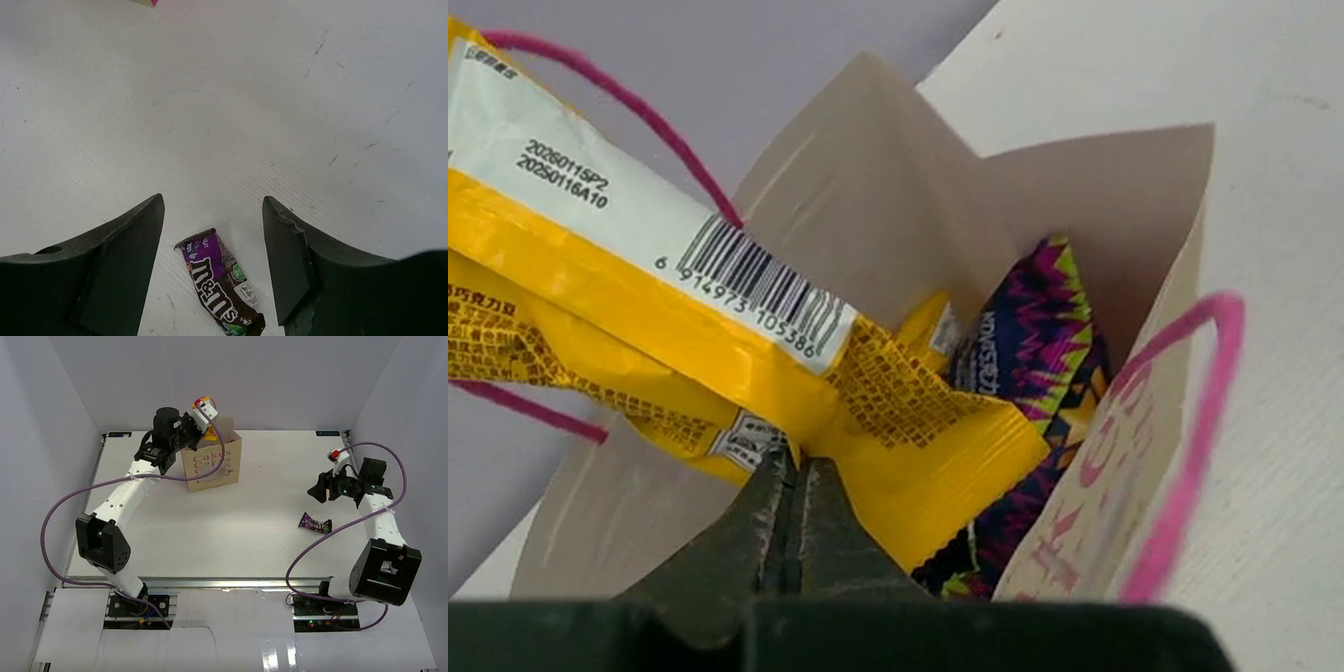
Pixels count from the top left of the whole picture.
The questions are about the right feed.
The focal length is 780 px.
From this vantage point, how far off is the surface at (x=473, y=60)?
121 mm
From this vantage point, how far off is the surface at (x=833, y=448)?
146 mm
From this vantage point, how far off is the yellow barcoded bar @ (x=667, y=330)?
130 mm
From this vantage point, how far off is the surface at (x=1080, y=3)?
566 mm
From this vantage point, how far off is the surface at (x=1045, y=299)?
257 mm
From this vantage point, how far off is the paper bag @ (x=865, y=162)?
254 mm
